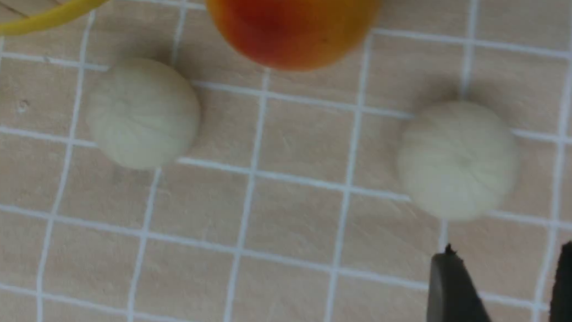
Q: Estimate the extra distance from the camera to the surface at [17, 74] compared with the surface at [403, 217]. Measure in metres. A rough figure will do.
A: 0.04
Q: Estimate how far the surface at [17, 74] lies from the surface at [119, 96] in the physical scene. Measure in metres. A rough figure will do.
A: 0.08
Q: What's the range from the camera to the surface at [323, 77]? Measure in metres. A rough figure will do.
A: 0.25
